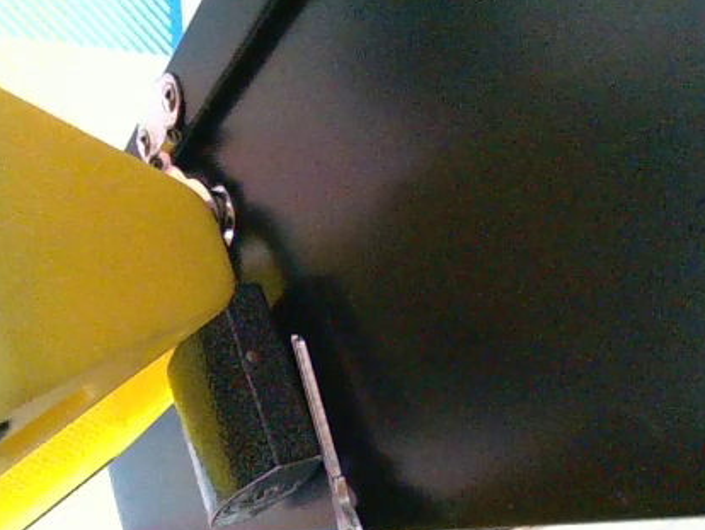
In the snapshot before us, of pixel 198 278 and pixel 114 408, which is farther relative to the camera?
pixel 114 408

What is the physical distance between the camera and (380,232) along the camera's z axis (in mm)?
80

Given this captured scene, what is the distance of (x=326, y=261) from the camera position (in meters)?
0.089

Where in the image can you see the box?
(588, 220)

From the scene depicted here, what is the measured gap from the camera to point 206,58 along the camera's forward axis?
4.26 inches

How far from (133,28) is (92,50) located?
4.4 centimetres

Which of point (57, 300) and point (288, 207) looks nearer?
point (57, 300)

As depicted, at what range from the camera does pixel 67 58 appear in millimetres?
571

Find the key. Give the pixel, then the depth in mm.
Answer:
[327, 449], 89 mm

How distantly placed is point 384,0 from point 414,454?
0.172ft

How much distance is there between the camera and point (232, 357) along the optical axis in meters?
0.091

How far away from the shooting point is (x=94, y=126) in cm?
58.1

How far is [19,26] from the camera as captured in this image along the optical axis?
0.551 metres

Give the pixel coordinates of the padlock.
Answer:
(237, 414)

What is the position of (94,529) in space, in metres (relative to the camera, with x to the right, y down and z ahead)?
(-0.227, 0.232, 0.571)

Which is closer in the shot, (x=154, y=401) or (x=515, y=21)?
(x=515, y=21)

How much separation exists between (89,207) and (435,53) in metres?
0.038

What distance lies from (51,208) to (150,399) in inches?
2.67

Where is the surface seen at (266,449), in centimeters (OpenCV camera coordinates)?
(-1.2, 2.5, 8.8)

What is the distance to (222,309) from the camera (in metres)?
0.082
